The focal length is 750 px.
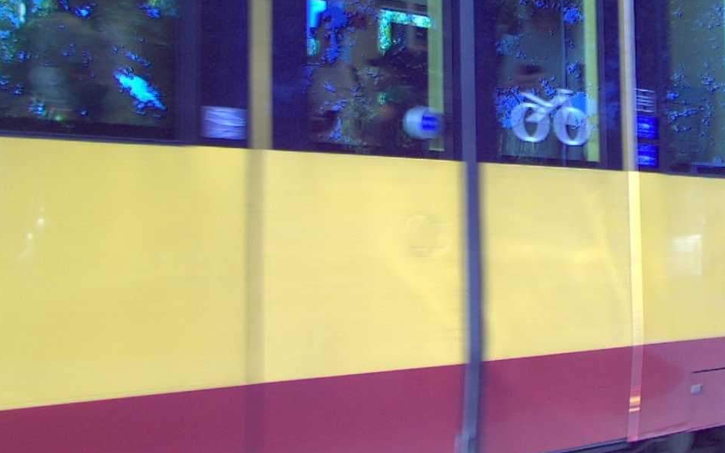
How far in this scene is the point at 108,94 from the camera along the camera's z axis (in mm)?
2104

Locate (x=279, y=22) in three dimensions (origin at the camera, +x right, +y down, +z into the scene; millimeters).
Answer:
(-244, -582, 2232)

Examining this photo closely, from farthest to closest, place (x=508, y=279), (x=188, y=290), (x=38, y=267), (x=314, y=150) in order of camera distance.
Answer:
(x=508, y=279), (x=314, y=150), (x=188, y=290), (x=38, y=267)

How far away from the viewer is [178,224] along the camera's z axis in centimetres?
210

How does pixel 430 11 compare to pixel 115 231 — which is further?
pixel 430 11

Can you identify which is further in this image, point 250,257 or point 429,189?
point 429,189

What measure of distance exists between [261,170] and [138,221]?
37 cm

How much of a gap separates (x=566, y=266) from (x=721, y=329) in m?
0.92

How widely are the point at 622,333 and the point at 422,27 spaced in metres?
1.37

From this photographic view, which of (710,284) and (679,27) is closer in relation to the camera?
(710,284)

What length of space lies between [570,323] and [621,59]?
3.40 feet

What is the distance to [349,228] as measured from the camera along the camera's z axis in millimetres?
2330

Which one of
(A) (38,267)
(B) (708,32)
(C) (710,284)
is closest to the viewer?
(A) (38,267)

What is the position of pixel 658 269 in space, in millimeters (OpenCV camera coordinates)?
(1191, 164, 2958)

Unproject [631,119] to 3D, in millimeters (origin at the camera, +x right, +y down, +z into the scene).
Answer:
(1073, -408, 2923)

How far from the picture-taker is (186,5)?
2101 mm

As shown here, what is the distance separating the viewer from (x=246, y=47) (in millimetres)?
2187

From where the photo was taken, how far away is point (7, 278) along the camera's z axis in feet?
6.24

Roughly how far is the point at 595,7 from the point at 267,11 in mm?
1321

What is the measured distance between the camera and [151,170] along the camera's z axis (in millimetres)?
2068

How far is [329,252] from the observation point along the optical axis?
7.53 ft

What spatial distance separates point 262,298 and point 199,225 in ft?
0.89

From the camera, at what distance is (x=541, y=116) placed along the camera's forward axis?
300cm
